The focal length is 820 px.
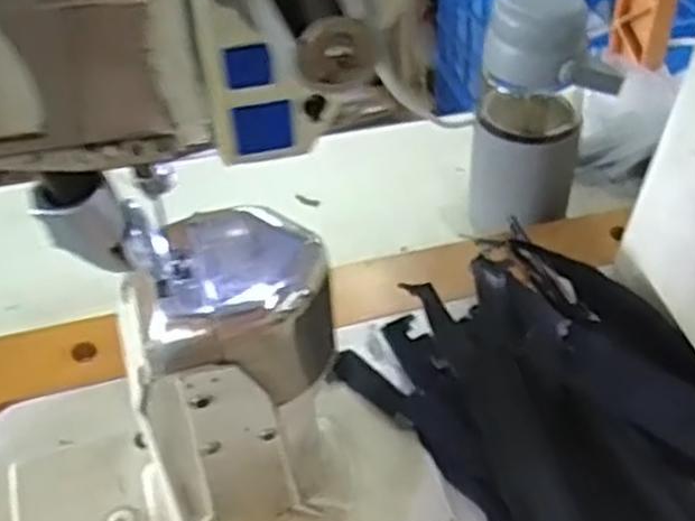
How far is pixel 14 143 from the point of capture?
0.21 metres

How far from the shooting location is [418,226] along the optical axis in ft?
1.99

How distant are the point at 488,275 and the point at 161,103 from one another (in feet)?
0.92

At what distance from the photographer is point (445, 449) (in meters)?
0.42

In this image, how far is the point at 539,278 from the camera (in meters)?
0.49

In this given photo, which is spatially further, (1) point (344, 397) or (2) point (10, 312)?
(2) point (10, 312)

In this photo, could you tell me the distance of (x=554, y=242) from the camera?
0.55 metres

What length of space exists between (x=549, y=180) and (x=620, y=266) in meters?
0.09

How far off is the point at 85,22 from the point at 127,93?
0.02 metres

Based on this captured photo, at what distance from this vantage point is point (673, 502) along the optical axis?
39.1cm

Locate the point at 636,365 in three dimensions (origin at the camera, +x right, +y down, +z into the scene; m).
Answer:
(0.154, 0.056, 0.421)

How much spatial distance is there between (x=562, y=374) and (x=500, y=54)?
21.4 cm

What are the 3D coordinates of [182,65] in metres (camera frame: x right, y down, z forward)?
(-0.037, -0.044, 0.200)

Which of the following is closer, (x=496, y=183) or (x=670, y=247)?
(x=670, y=247)

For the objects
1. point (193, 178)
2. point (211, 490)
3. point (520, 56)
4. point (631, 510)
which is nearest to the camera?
point (211, 490)

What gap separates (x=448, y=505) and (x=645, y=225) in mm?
195

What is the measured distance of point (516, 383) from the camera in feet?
1.40

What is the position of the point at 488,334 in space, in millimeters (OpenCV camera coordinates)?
(77, 40, 440)

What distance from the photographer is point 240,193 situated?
63.9 cm

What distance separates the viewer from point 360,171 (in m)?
0.66

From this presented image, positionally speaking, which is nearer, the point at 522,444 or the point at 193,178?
the point at 522,444

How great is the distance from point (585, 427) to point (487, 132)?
0.741 ft

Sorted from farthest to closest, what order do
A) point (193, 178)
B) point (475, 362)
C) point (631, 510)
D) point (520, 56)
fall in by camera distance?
point (193, 178), point (520, 56), point (475, 362), point (631, 510)
